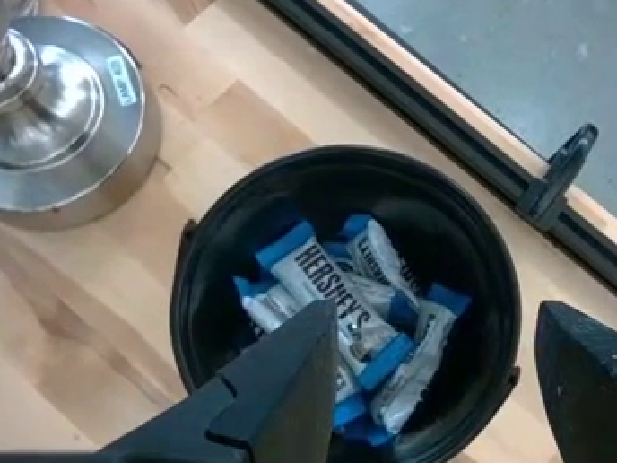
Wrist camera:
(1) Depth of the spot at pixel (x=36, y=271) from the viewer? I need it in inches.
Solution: 14.8 inches
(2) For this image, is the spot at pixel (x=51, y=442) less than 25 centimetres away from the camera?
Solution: Nope
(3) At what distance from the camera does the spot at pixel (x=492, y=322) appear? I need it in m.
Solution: 0.270 metres
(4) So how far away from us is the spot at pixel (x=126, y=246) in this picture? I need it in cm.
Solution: 37.9 centimetres
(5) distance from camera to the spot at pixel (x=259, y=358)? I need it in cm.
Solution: 8.3 centimetres
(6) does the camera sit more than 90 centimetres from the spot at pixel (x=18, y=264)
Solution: Nope
